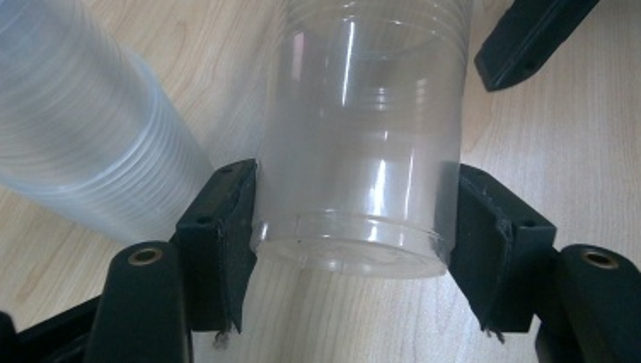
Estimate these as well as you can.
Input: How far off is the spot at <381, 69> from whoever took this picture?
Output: The spot at <381, 69> has a depth from the camera of 0.081 m.
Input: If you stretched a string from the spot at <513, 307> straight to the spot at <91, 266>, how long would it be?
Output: The Euclidean distance from the spot at <513, 307> to the spot at <91, 266> measures 0.217 m.
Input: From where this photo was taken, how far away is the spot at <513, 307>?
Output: The image puts the spot at <513, 307> at a depth of 0.077 m.
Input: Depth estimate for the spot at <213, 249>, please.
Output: The range from the camera to the spot at <213, 249> is 0.072 m.
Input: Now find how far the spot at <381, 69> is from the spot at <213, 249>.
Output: Going straight from the spot at <213, 249> to the spot at <381, 69> covers 0.052 m.
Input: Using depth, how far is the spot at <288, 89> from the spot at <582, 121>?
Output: The vector from the spot at <288, 89> to the spot at <582, 121> has a length of 0.235 m.
